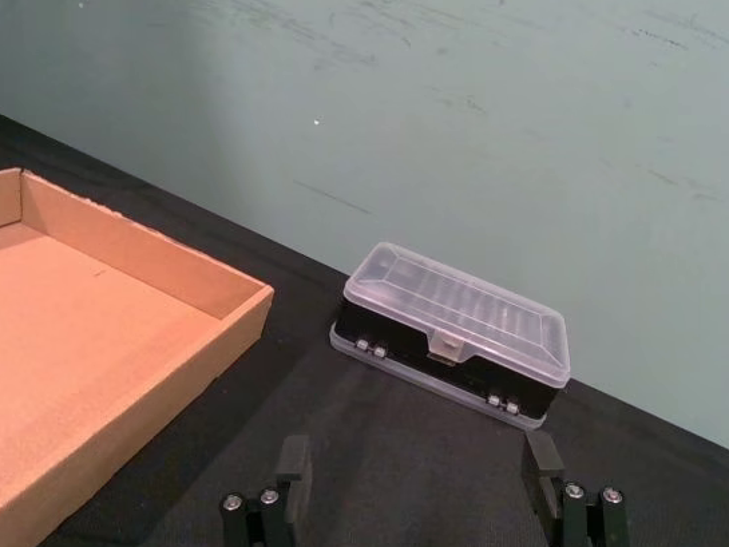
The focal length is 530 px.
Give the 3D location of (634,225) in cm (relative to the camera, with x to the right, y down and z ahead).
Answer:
(31.5, -5.6, 60.3)

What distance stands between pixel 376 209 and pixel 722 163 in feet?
1.327

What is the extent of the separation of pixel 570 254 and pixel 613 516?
55.6 cm

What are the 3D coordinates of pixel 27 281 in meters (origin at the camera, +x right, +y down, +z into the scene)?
(-0.206, 0.005, 0.325)

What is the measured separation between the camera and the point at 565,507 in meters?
0.130

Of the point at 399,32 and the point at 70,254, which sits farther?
the point at 399,32

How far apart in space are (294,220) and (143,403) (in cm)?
55.5

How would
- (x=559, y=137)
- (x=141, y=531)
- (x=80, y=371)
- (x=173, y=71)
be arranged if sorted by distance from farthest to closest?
(x=173, y=71) → (x=559, y=137) → (x=80, y=371) → (x=141, y=531)

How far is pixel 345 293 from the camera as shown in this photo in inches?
13.45

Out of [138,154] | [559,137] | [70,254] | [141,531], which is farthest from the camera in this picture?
[138,154]

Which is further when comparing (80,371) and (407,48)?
(407,48)

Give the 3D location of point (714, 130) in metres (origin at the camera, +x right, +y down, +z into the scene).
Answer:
(0.370, -0.151, 0.540)

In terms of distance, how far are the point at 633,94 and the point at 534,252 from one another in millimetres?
210

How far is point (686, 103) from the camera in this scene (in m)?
0.541

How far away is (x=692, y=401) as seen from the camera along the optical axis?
65.1 cm

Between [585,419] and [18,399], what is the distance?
34.9 cm

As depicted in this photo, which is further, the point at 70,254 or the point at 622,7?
the point at 622,7

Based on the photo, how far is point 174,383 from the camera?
0.252 meters

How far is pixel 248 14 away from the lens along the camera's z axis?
681 millimetres

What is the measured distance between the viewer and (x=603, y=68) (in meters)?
0.558

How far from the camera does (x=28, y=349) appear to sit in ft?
0.919

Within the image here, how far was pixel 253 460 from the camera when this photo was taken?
0.264m

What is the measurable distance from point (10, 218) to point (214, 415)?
21.6cm
